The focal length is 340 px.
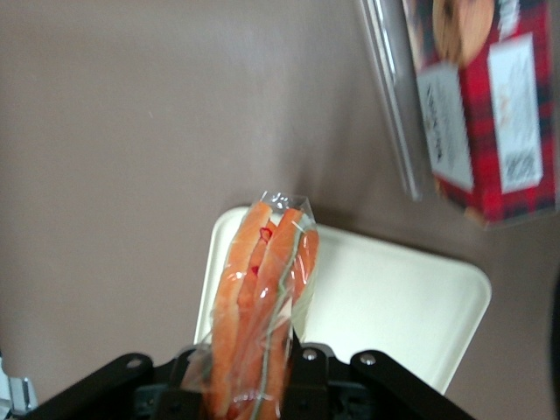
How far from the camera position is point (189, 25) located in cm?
28.3

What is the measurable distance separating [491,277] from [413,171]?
12.8 cm

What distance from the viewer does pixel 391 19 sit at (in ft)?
0.853

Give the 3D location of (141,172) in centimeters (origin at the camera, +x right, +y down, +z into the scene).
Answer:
(-13.9, -3.7, 32.7)

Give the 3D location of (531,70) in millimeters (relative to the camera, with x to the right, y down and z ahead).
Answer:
(123, -69, 165)

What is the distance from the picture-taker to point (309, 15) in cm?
27.0

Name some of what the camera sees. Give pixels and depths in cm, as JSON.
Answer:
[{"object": "red plaid box", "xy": [486, 106], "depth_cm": 17.1}, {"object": "sandwich", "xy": [262, 298], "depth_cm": 13.3}, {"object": "tray", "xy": [394, 298], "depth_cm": 32.9}]

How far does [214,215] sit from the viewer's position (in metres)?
0.330

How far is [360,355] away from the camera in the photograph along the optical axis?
0.353ft

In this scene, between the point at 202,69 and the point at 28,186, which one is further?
the point at 28,186

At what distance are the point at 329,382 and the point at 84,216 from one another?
339 mm

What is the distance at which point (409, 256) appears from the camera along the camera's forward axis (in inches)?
12.39

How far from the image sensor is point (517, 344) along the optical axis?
1.078 feet

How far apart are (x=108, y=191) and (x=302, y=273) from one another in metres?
0.261

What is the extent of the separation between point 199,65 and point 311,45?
0.098 meters

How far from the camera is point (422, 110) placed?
27.6 centimetres

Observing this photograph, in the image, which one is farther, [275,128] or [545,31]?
[275,128]

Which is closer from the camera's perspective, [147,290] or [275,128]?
[275,128]
